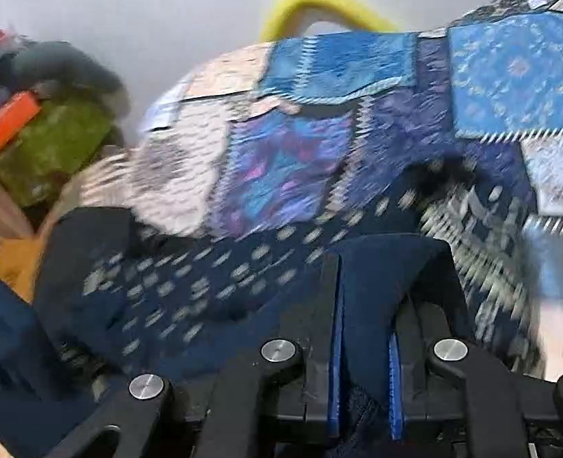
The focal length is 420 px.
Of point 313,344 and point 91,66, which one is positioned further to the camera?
point 91,66

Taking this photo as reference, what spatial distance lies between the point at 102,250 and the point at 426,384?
1.755 feet

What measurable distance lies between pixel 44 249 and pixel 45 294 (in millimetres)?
93

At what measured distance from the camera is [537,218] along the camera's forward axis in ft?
1.205

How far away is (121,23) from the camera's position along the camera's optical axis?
55.76 inches

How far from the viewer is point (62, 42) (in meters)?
1.401

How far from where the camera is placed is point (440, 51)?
517 mm

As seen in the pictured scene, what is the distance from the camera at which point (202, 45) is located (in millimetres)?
1440

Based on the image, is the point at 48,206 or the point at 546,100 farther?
the point at 48,206

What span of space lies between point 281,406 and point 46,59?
5.516ft

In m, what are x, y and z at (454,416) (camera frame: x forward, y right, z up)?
(0.066, 0.029, -0.035)

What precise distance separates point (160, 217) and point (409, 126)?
35.9 centimetres

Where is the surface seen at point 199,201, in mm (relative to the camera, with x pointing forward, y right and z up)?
(563, -111, 34)

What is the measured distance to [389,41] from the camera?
1.863ft

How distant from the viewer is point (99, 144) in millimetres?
1678

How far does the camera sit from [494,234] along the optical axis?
253mm

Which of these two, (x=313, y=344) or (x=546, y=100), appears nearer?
(x=313, y=344)

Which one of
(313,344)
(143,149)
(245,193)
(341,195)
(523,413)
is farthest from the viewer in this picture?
(143,149)

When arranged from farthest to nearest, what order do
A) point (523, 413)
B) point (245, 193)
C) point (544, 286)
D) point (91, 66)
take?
point (91, 66)
point (245, 193)
point (544, 286)
point (523, 413)

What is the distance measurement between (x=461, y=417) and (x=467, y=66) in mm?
548

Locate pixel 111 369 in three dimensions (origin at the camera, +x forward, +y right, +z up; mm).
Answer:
(372, -168, -139)

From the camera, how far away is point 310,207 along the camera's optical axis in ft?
1.349

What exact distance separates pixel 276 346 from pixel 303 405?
14 mm
